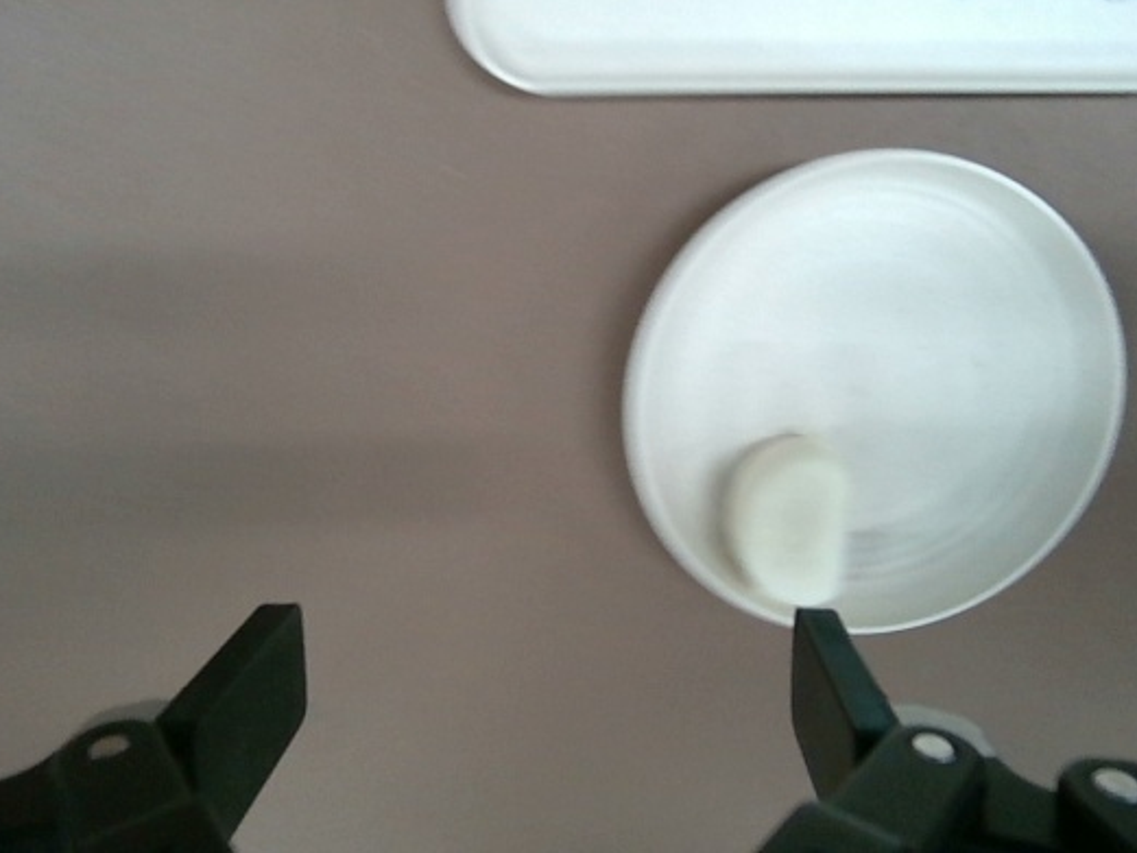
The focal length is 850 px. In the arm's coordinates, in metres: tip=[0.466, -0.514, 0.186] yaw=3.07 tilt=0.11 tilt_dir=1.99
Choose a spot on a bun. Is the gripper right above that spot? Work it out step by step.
Bun: pixel (784, 513)
Spot straight below the gripper: (551, 406)
Gap right in the picture ≈ 0.087 m
Gap up in the picture ≈ -0.035 m
Picture right, in the arm's axes = (cos(yaw), sin(yaw)) = (cos(3.07), sin(3.07)) = (-0.997, 0.072)
Picture up, in the arm's axes = (-sin(yaw), cos(yaw)) = (-0.072, -0.997)
Move = gap right × picture right + gap up × picture up = 0.087 × (-0.997, 0.072) + (-0.035) × (-0.072, -0.997) = (-0.084, 0.041) m
Goal = tip + move = (0.466, -0.514) + (-0.084, 0.041) = (0.382, -0.473) m
Distance to move = √((-0.084)² + 0.041²) = 0.093 m
Lined up (within 0.02 m)? 0.093 ≥ 0.02, so no
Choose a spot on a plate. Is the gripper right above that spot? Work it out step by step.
Plate: pixel (943, 332)
Spot straight below the gripper: (551, 406)
Gap right in the picture ≈ 0.162 m
Gap up in the picture ≈ 0.027 m
Picture right, in the arm's axes = (cos(yaw), sin(yaw)) = (cos(3.07), sin(3.07)) = (-0.997, 0.072)
Picture up, in the arm's axes = (-sin(yaw), cos(yaw)) = (-0.072, -0.997)
Move = gap right × picture right + gap up × picture up = 0.162 × (-0.997, 0.072) + 0.027 × (-0.072, -0.997) = (-0.163, -0.015) m
Goal = tip + move = (0.466, -0.514) + (-0.163, -0.015) = (0.303, -0.529) m
Distance to move = √((-0.163)² + (-0.015)²) = 0.164 m
Lined up (within 0.02 m)? 0.164 ≥ 0.02, so no
